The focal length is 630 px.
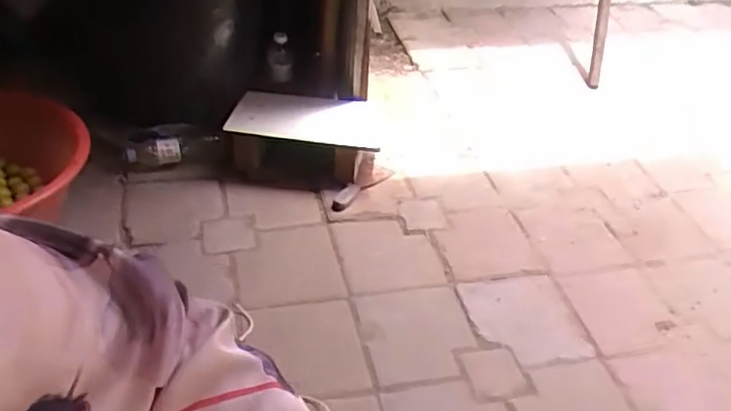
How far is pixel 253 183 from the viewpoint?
1.41 metres

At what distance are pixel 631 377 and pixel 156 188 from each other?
104.5cm

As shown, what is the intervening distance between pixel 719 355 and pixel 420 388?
1.926 feet

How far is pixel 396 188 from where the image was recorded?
1395 mm

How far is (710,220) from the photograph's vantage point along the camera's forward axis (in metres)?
1.50

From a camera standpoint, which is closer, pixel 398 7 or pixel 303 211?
pixel 303 211

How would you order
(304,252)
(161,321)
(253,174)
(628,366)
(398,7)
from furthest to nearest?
(398,7) > (253,174) > (304,252) > (628,366) > (161,321)

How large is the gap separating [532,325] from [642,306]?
0.24 m

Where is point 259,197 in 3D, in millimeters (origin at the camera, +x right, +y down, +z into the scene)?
(-233, -19, 1395)

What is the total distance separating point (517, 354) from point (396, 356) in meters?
0.22

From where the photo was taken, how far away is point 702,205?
151.6cm

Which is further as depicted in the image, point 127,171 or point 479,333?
point 127,171

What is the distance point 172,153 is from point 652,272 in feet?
3.47

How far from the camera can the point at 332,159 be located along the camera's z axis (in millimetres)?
1368

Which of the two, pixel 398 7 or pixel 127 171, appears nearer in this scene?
pixel 127 171

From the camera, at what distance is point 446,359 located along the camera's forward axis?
1.07 metres

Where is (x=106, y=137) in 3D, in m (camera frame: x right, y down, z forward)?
(-0.589, -0.155, 1.439)

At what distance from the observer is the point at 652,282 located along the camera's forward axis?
4.191 feet

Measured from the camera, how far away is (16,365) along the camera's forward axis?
0.22 metres

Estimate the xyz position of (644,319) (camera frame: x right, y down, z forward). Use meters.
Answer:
(0.530, 0.216, 1.203)

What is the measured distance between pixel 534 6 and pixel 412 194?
51.89 inches

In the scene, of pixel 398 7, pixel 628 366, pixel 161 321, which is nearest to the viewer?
pixel 161 321

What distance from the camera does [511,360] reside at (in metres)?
1.10
